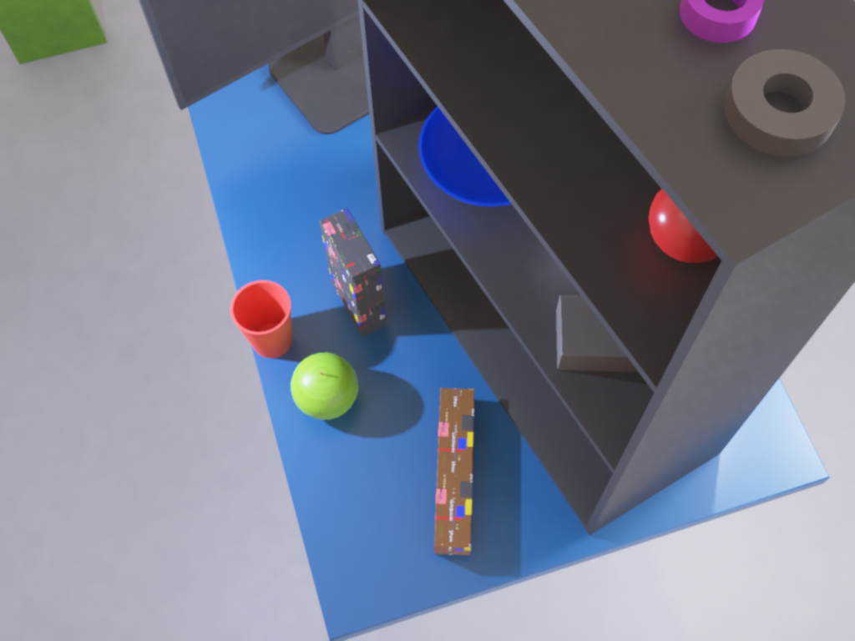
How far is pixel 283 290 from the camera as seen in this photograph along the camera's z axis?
1272mm

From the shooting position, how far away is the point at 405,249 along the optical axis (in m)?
1.398

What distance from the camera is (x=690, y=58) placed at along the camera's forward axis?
0.691 meters

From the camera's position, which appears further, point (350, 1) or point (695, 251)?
point (350, 1)

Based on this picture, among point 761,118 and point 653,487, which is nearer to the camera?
point 761,118

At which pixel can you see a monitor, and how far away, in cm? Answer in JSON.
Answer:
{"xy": [259, 37], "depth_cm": 136.1}

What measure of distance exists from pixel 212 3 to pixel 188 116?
1.438 metres

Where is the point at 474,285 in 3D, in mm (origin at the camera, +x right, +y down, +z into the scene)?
(64, -48, 1372)

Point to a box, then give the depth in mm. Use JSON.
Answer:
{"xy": [454, 472], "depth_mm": 1231}

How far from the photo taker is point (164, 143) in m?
2.614

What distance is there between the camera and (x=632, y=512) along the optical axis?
4.083ft

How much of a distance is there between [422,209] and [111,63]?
1.647 meters

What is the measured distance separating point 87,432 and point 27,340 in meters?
0.288

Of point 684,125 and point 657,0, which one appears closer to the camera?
point 684,125

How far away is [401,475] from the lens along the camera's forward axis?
4.160ft

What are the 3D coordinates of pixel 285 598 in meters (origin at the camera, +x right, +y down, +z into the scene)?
(-0.296, 0.578, 2.110)

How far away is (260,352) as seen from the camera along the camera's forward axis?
4.342 ft

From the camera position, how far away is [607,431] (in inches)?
41.13

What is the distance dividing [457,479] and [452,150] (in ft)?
1.290
